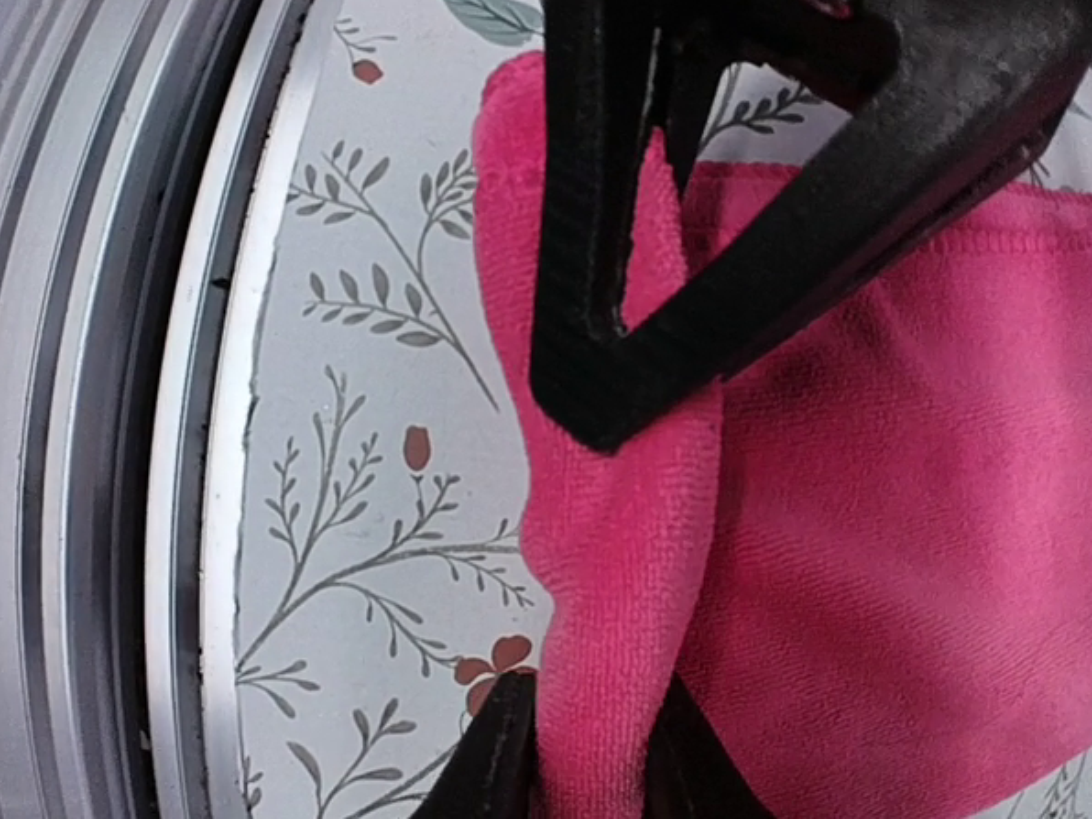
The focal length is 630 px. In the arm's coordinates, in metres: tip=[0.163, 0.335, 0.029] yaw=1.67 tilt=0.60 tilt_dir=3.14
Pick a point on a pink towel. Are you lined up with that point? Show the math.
Pink towel: at (887, 543)
Spot straight below the gripper: (586, 694)
Gap right in the picture ≈ 0.064 m
Gap up in the picture ≈ 0.019 m
Picture right, in the arm's axes = (cos(yaw), sin(yaw)) = (cos(1.67), sin(1.67)) = (-0.099, 0.995)
Picture up, in the arm's axes = (-sin(yaw), cos(yaw)) = (-0.995, -0.099)
Move = gap right * picture right + gap up * picture up = 0.064 * (-0.099, 0.995) + 0.019 * (-0.995, -0.099) = (-0.025, 0.062) m
New position = tip + move = (0.163, 0.335) + (-0.025, 0.062) = (0.138, 0.397) m
Distance to move = sqrt((-0.025)^2 + 0.062^2) = 0.067 m
Lined up (within 0.02 m)? 0.067 >= 0.02, so no
